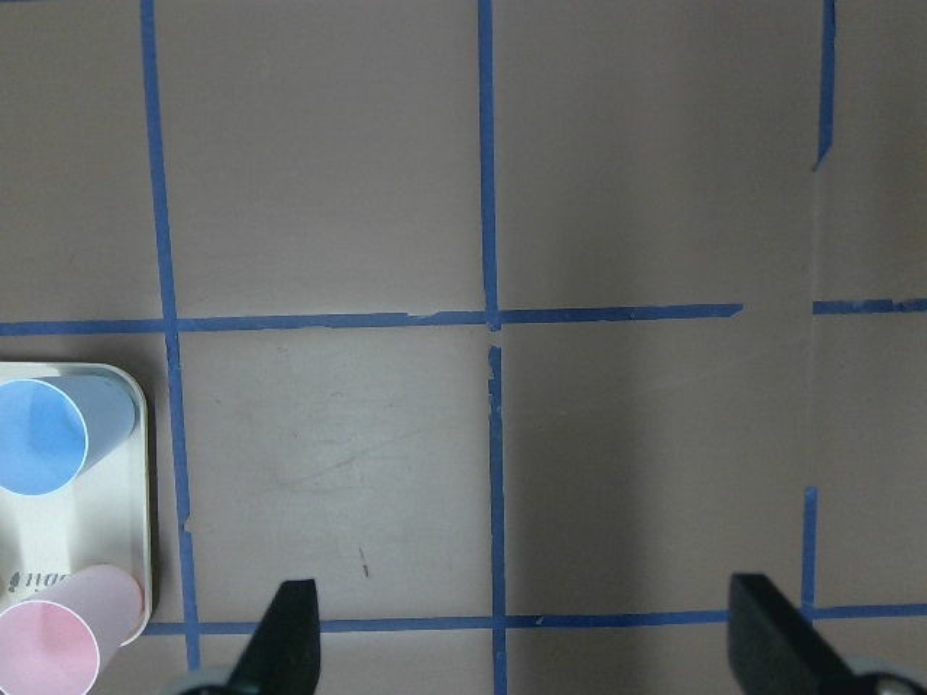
the IKEA cup at column 63, row 423 lateral offset from jaws: Left by 310 mm.
the IKEA cup at column 63, row 423 forward separation from fingertips along the gripper's pointing direction: 324 mm.
